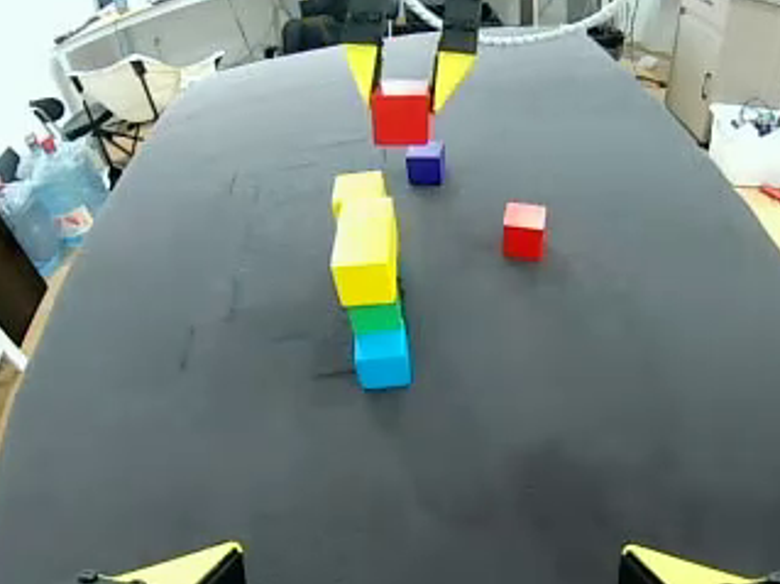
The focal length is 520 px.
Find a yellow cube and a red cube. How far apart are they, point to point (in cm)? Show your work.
Yellow cube: pixel (365, 257), depth ~ 26.5 cm
Red cube: pixel (402, 103), depth ~ 24.9 cm
Difference in the image plane ~ 8.5 cm
Depth difference = 26.5 - 24.9 = 1.6 cm
Total distance = sqrt(difference in the image plane**2 + depth difference**2) = sqrt(8.5**2 + 1.6**2) = 8.6 cm
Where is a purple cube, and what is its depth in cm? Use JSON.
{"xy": [424, 160], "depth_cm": 42.8}
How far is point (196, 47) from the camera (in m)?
2.580
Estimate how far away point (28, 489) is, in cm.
29.1
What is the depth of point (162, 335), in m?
0.367
